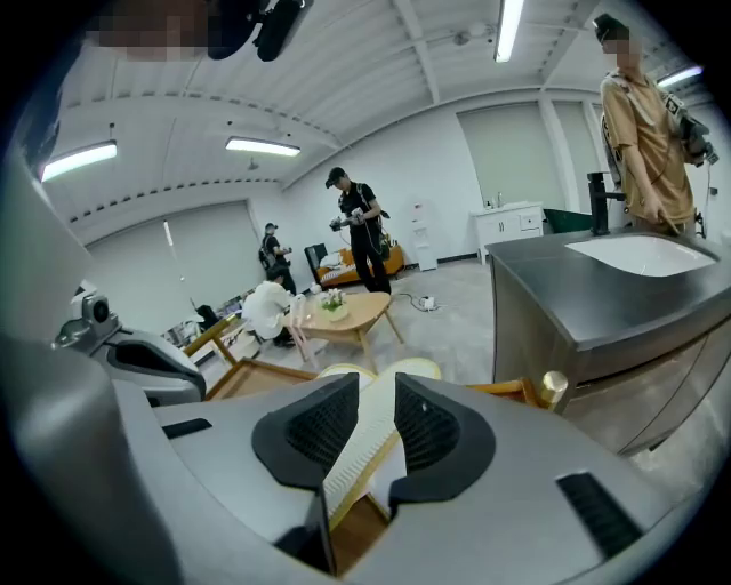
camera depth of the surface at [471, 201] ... 2.4 metres
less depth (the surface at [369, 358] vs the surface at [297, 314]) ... the surface at [369, 358]
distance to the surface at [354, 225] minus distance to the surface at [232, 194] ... -0.8 metres
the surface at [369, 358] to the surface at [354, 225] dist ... 1.4 metres
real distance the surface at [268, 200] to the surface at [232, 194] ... 0.9 metres
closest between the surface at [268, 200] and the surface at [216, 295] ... the surface at [216, 295]
